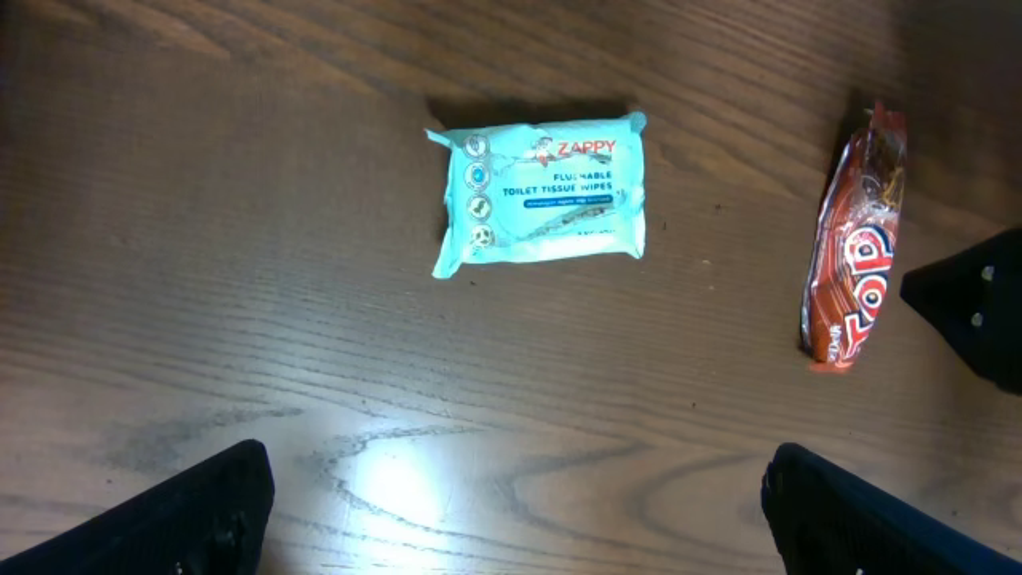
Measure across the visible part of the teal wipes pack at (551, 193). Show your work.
Physical size ≈ 11.0 cm
Endpoints: (444, 203), (643, 186)
Size in the image = √((643 − 444)² + (203 − 186)²) = 200 px
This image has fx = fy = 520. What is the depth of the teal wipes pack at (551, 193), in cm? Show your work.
Depth = focal length × physical size ÷ size in the image = 520 × 11.0 ÷ 200 = 28.6 cm
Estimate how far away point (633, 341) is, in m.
0.334
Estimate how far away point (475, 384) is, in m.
0.317
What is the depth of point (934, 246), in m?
0.371
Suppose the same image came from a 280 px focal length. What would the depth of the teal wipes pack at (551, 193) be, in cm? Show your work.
Depth = focal length × physical size ÷ size in the image = 280 × 11.0 ÷ 200 = 15.4 cm
